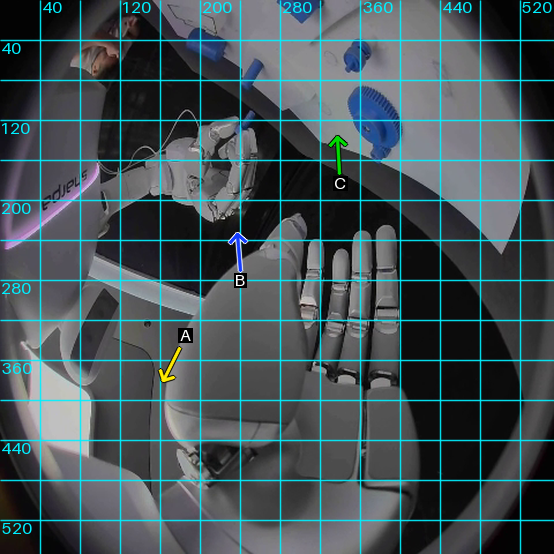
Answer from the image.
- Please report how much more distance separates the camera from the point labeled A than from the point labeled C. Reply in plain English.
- Around 26 inches, I think.
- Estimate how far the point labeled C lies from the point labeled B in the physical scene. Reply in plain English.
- It comes to 43 inches.
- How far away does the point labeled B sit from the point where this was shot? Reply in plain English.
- It's roughly 48 inches from the lens.
